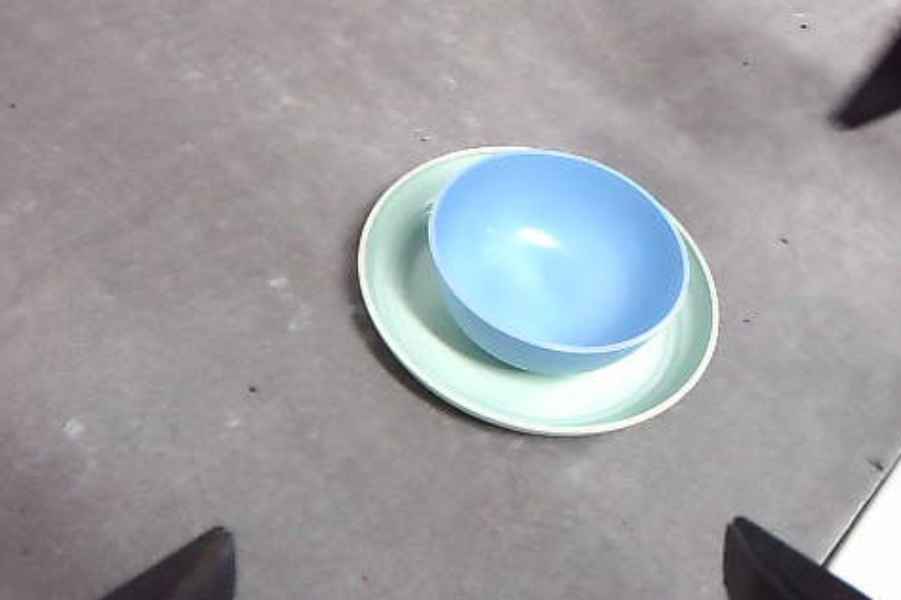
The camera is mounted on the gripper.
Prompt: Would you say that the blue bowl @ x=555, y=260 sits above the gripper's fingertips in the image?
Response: yes

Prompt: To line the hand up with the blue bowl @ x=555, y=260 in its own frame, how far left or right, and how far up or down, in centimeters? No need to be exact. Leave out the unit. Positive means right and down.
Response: +4, +6

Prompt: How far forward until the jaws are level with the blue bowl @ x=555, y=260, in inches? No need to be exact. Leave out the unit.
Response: 15

